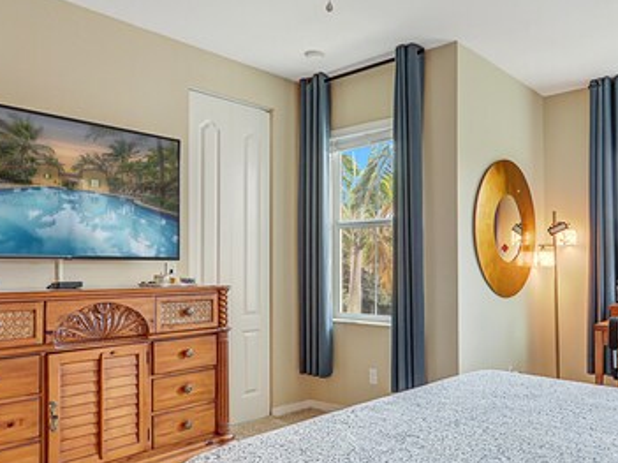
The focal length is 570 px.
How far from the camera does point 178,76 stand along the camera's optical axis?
400 centimetres

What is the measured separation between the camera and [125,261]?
363cm

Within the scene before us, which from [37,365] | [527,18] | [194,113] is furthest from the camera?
[194,113]

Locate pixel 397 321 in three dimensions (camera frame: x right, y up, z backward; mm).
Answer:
(625, -633, -4023)

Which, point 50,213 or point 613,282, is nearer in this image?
point 50,213

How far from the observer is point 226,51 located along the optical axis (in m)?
4.19

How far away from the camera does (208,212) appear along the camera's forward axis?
4174mm

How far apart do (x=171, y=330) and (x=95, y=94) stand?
4.92ft

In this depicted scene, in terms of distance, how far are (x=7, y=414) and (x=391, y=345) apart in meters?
2.39

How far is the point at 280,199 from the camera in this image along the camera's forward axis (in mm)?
4693

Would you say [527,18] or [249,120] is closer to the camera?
[527,18]

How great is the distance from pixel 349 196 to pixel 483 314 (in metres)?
1.43

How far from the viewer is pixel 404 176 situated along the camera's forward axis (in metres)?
4.06

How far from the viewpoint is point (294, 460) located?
1.64m

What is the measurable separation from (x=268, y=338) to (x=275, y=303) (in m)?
0.28

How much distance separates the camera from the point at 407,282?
4.00 meters

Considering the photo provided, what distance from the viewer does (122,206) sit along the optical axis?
3547 millimetres

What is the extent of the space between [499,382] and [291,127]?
2.87 meters

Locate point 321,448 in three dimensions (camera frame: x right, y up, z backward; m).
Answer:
(0.04, -0.66, -1.75)

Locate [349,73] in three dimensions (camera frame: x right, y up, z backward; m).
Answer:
(0.33, 1.27, -4.58)

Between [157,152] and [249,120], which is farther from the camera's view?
[249,120]

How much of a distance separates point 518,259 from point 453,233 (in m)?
1.03

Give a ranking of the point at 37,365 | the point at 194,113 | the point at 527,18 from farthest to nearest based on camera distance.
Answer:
the point at 194,113 > the point at 527,18 > the point at 37,365
